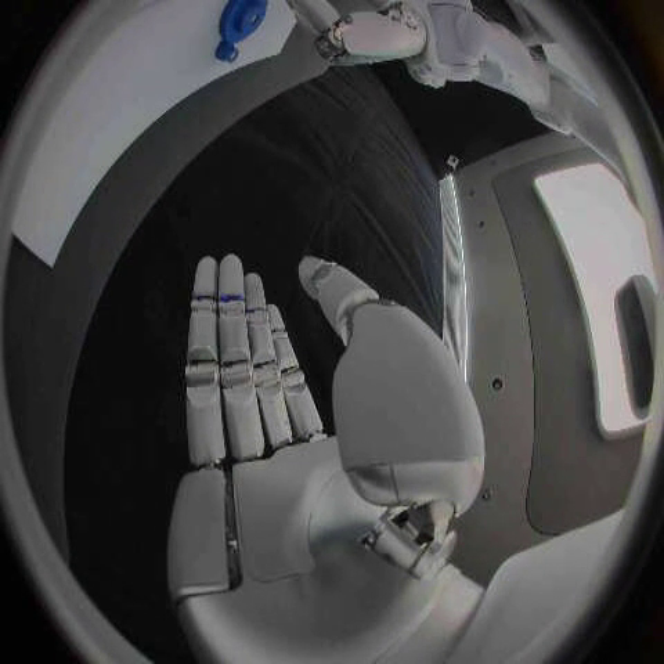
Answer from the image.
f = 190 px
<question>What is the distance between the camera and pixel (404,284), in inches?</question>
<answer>52.8</answer>
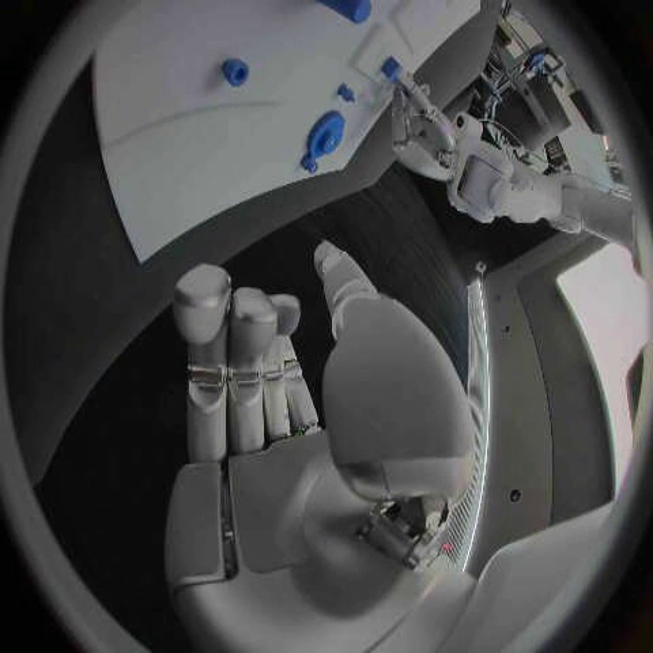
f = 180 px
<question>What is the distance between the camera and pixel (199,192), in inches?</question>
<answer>5.4</answer>
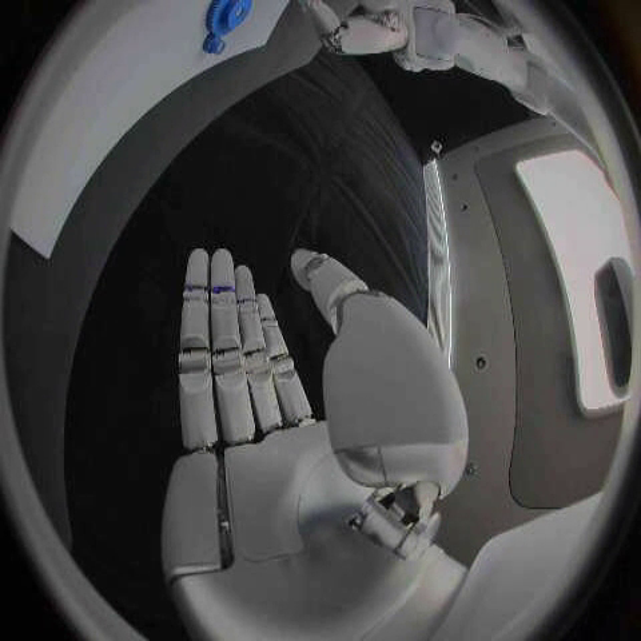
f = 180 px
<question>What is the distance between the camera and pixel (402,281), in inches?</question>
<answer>57.8</answer>
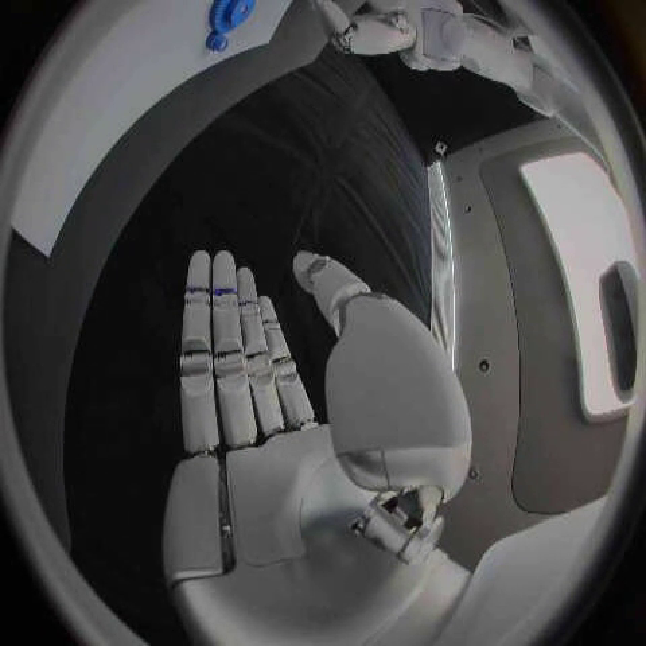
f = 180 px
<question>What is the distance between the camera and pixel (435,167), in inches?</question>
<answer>94.0</answer>
